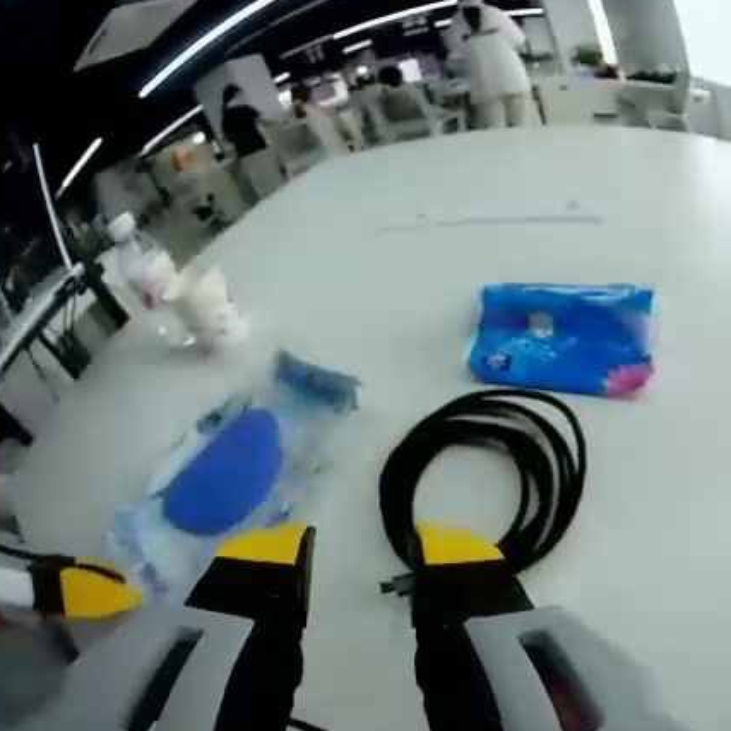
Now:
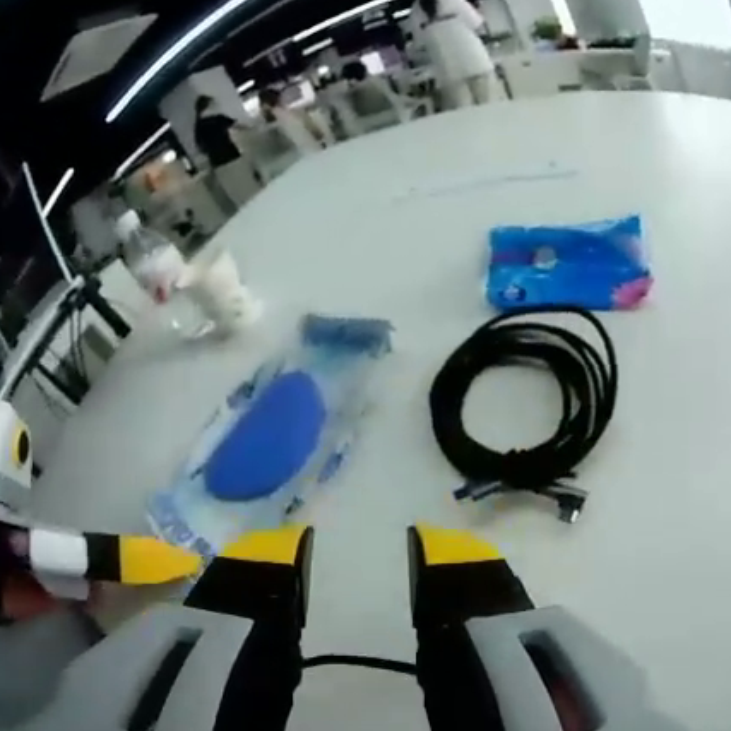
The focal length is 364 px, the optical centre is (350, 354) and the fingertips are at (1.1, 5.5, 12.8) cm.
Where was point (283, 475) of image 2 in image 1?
[235, 515]
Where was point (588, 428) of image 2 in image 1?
[541, 534]
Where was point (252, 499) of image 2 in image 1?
[202, 534]
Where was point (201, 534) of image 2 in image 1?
[151, 560]
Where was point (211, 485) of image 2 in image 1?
[168, 511]
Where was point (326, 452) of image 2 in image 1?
[272, 507]
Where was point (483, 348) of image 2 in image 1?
[445, 427]
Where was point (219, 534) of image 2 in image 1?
[170, 562]
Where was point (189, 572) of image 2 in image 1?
[134, 605]
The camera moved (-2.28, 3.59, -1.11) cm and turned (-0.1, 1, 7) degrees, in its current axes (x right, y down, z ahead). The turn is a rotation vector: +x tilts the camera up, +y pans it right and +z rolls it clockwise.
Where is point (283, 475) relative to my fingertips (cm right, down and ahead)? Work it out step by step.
Same point in image 1: (235, 515)
Lens distortion: too large to triangulate
Estimated depth ≈ 21.3 cm
Right of the camera ≈ -4.1 cm
Down from the camera ≈ 7.4 cm
Offset = (right, down, depth) − fingertips = (-4.1, 7.4, 21.3) − (1.1, 5.5, 12.8) = (-5.2, 1.9, 8.5) cm
Is that point where the fingertips would close? no
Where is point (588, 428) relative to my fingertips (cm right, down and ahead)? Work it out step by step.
Same point in image 1: (541, 534)
Lens distortion: too large to triangulate
Estimated depth ≈ 14.7 cm
Right of the camera ≈ 11.5 cm
Down from the camera ≈ 3.6 cm
Offset = (right, down, depth) − fingertips = (11.5, 3.6, 14.7) − (1.1, 5.5, 12.8) = (10.4, -1.9, 1.9) cm
Is that point where the fingertips would close? no
